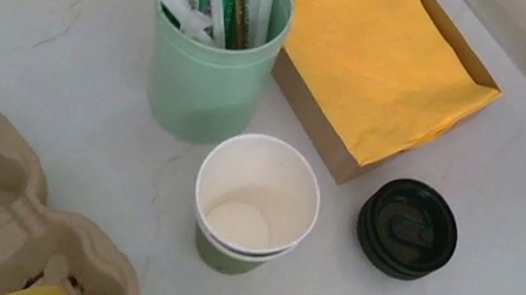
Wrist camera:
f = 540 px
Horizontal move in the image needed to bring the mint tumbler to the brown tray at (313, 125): right.
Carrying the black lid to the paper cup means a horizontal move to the left in the frame.
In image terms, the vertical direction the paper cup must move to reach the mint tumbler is up.
